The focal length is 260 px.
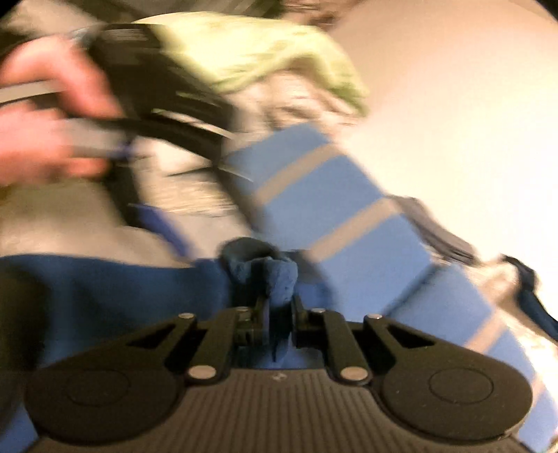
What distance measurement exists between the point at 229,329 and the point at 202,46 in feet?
2.005

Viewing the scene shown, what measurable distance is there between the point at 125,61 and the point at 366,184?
1.869ft

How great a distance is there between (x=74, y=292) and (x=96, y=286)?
31 millimetres

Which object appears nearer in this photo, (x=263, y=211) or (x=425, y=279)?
(x=425, y=279)

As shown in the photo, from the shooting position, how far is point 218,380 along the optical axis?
0.054m

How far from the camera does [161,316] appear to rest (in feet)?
0.949

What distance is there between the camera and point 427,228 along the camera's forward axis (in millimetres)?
589

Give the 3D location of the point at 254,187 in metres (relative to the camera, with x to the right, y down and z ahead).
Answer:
(-0.063, -0.131, 0.663)

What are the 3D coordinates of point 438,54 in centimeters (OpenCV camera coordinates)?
(72.7, -83.7, 78.1)

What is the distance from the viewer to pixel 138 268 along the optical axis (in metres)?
0.320

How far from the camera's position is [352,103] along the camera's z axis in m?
0.861

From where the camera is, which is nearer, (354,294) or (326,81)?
(354,294)

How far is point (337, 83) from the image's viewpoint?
741mm

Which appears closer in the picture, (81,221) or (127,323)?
(127,323)

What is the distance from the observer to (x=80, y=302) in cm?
21.6

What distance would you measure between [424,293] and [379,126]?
74.6 cm

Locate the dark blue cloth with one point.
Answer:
(104, 285)

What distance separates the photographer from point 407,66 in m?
0.875
